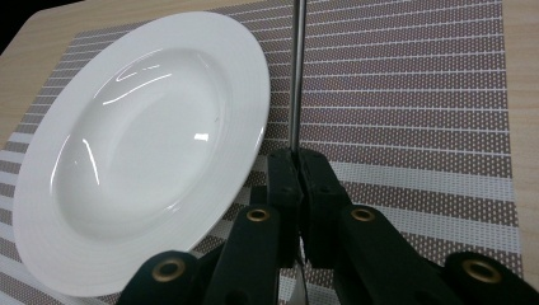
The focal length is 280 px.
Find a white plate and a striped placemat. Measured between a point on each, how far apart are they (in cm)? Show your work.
White plate: at (145, 145), depth ≈ 21.6 cm
Striped placemat: at (404, 123), depth ≈ 15.8 cm
Offset across the image ≈ 17.5 cm
Depth offset = 21.6 - 15.8 = 5.8 cm
Straight-line distance = sqrt(offset across the image^2 + depth offset^2) = sqrt(17.5^2 + 5.8^2) = 18.4 cm
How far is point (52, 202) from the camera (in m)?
0.198
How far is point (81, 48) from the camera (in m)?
0.343
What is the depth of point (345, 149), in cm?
16.4
